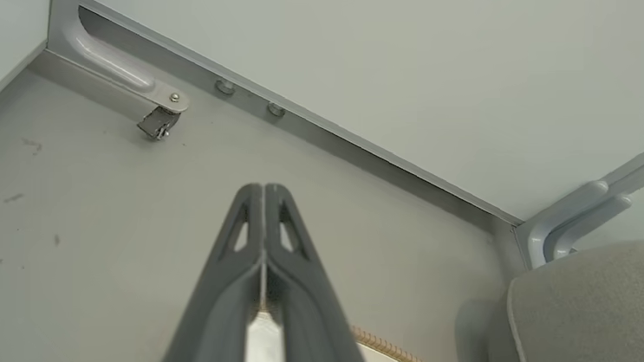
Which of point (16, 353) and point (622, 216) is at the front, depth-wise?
point (16, 353)
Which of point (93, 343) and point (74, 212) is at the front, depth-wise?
point (93, 343)
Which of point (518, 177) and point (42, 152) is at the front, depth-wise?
point (42, 152)
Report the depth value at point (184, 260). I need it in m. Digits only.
0.547
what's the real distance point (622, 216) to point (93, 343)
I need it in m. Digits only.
0.976
